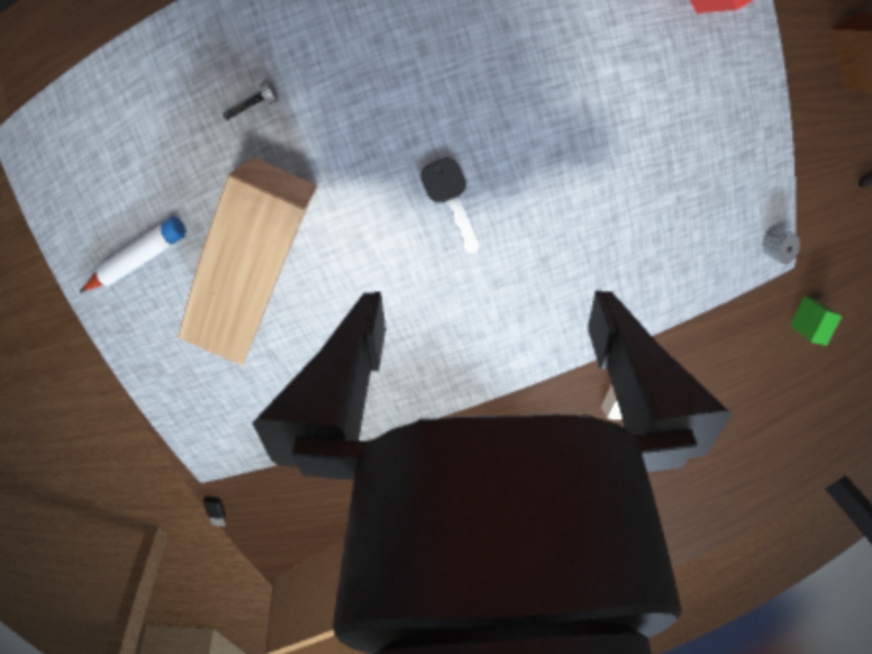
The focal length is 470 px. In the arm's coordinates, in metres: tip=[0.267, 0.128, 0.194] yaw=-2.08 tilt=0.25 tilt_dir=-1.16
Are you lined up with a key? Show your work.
Key: pixel (449, 193)
Spot straight below the gripper: (447, 217)
Error right in the picture ≈ 0.001 m
Error up in the picture ≈ 0.014 m
Picture right, in the arm's axes = (cos(yaw), sin(yaw)) = (cos(-2.08), sin(-2.08)) = (-0.487, -0.873)
Picture up, in the arm's axes = (-sin(yaw), cos(yaw)) = (0.873, -0.487)
Move = error right × picture right + error up × picture up = 0.001 × (-0.487, -0.873) + 0.014 × (0.873, -0.487) = (0.012, -0.008) m
Goal = tip + move = (0.267, 0.128) + (0.012, -0.008) = (0.279, 0.120) m
Length of the move = √(0.012² + (-0.008)²) = 0.014 m
Lined up (within 0.02 m)? 0.014 < 0.02, so yes
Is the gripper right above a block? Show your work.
Block: pixel (243, 257)
Spot straight below the gripper: (447, 217)
Error right in the picture ≈ -0.098 m
Error up in the picture ≈ 0.001 m
Picture right, in the arm's axes = (cos(yaw), sin(yaw)) = (cos(-2.08), sin(-2.08)) = (-0.487, -0.873)
Picture up, in the arm's axes = (-sin(yaw), cos(yaw)) = (0.873, -0.487)
Move = error right × picture right + error up × picture up = -0.098 × (-0.487, -0.873) + 0.001 × (0.873, -0.487) = (0.049, 0.085) m
Goal = tip + move = (0.267, 0.128) + (0.049, 0.085) = (0.316, 0.213) m
Length of the move = √(0.049² + 0.085²) = 0.098 m
Lined up (within 0.02 m)? 0.098 ≥ 0.02, so no
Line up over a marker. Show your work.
Marker: pixel (136, 253)
Spot straight below the gripper: (447, 217)
Error right in the picture ≈ -0.174 m
Error up in the picture ≈ -0.003 m
Picture right, in the arm's axes = (cos(yaw), sin(yaw)) = (cos(-2.08), sin(-2.08)) = (-0.487, -0.873)
Picture up, in the arm's axes = (-sin(yaw), cos(yaw)) = (0.873, -0.487)
Move = error right × picture right + error up × picture up = -0.174 × (-0.487, -0.873) + (-0.003) × (0.873, -0.487) = (0.082, 0.153) m
Goal = tip + move = (0.267, 0.128) + (0.082, 0.153) = (0.349, 0.281) m
Length of the move = √(0.082² + 0.153²) = 0.174 m
Lined up before moving (within 0.02 m)? 0.174 ≥ 0.02, so no
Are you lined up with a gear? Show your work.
Gear: pixel (781, 245)
Spot straight below the gripper: (447, 217)
Error right in the picture ≈ 0.229 m
Error up in the picture ≈ -0.020 m
Picture right, in the arm's axes = (cos(yaw), sin(yaw)) = (cos(-2.08), sin(-2.08)) = (-0.487, -0.873)
Picture up, in the arm's axes = (-sin(yaw), cos(yaw)) = (0.873, -0.487)
Move = error right × picture right + error up × picture up = 0.229 × (-0.487, -0.873) + (-0.020) × (0.873, -0.487) = (-0.129, -0.190) m
Goal = tip + move = (0.267, 0.128) + (-0.129, -0.190) = (0.138, -0.062) m
Length of the move = √((-0.129)² + (-0.190)²) = 0.230 m
Lined up (within 0.02 m)? 0.230 ≥ 0.02, so no
